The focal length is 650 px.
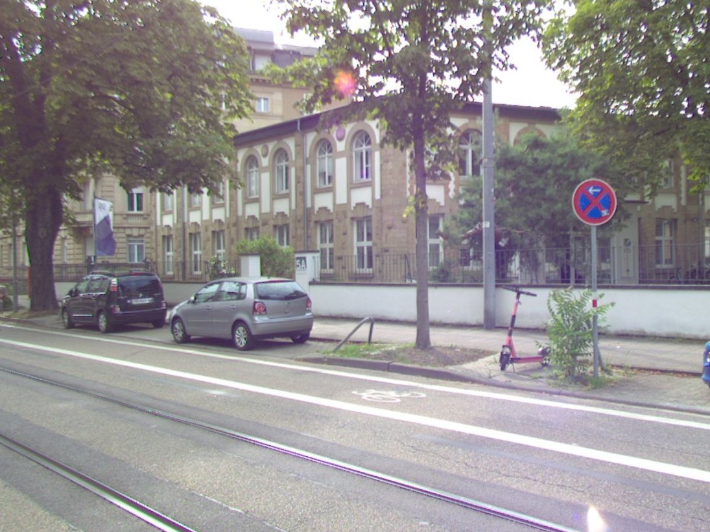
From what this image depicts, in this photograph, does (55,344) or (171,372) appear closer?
(171,372)

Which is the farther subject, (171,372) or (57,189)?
(57,189)

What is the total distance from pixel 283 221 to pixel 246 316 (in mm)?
17692

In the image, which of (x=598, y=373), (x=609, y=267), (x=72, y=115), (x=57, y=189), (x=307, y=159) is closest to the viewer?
(x=598, y=373)

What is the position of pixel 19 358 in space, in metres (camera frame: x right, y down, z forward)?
(-6.13, 1.66, 12.57)

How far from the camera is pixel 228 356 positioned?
1257 centimetres

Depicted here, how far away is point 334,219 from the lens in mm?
27952

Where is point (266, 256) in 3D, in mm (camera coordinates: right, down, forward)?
(-2977, -334, 22504)

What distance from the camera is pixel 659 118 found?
20.1m

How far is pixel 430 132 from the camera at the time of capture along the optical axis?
422 inches

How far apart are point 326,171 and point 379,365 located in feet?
63.1

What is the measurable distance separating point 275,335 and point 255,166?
67.4 feet

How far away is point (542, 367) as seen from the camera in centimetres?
947

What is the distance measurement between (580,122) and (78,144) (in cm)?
1617

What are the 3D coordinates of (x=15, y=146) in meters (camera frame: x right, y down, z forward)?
(-11.43, -3.97, 23.12)

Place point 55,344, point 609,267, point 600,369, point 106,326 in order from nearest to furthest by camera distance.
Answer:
point 600,369 → point 55,344 → point 106,326 → point 609,267

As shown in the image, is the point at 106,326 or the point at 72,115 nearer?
the point at 106,326

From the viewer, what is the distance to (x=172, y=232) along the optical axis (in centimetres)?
3844

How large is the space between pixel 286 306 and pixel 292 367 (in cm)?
275

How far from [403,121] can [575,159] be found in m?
10.3

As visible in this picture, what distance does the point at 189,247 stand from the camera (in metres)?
37.1

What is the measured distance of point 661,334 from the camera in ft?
38.4

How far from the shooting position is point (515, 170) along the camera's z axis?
816 inches
